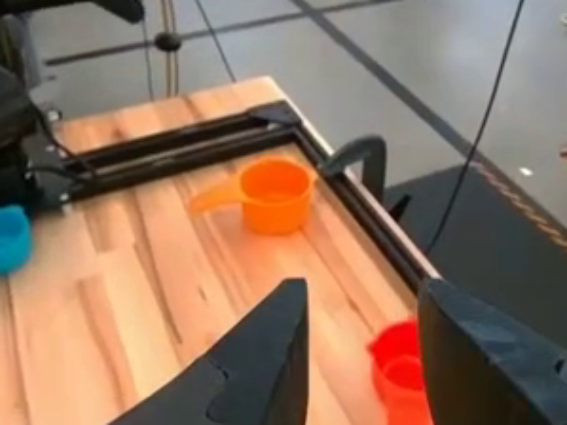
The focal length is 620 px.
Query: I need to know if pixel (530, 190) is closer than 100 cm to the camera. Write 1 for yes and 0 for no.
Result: 0
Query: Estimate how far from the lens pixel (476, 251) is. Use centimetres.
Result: 186.8
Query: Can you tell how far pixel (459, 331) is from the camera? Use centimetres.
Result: 8.3
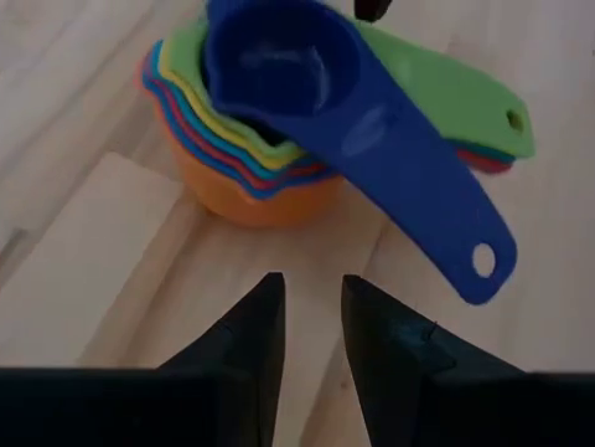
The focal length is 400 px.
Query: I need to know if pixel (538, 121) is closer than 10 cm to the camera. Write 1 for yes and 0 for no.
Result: 0
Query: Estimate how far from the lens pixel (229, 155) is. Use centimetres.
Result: 13.0
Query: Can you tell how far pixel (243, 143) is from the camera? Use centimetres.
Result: 12.7
